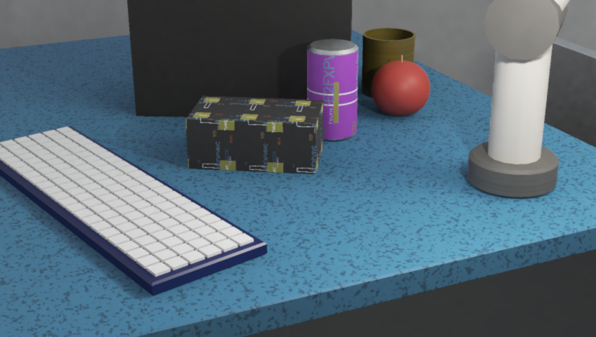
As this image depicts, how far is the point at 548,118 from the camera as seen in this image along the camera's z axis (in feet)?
10.505

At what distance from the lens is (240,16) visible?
3.997 feet

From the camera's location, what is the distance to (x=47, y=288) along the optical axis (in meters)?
0.843

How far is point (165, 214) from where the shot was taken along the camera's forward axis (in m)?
0.949

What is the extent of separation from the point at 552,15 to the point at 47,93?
78.0 centimetres

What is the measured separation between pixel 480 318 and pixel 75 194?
1.743 metres

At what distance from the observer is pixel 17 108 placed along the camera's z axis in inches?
51.83

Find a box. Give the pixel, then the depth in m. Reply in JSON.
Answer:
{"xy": [255, 135], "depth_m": 1.077}

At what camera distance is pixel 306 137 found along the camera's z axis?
107.0cm

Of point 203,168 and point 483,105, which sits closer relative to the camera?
point 203,168

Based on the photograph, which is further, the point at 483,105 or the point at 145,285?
the point at 483,105

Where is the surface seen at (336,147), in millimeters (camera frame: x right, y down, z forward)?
(49, -27, 1168)

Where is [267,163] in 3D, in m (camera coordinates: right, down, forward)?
(-0.037, -0.005, 1.090)

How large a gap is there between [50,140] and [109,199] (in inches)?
8.28

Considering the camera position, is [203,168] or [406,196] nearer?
[406,196]

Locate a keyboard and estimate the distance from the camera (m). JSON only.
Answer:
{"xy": [124, 210], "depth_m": 0.958}

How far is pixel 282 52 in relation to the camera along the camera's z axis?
1234 millimetres

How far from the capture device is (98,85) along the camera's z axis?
1.417m

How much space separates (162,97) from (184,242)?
0.419 meters
